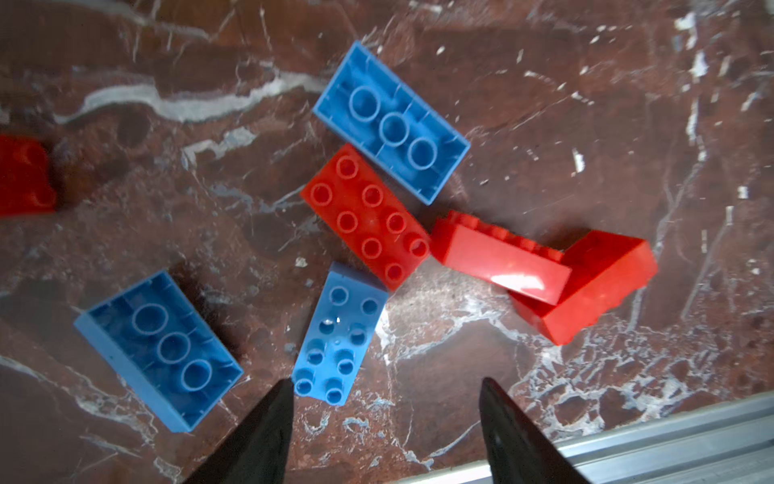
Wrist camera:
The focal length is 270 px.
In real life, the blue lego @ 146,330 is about 63 mm long.
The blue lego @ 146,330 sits 123 mm from the camera.
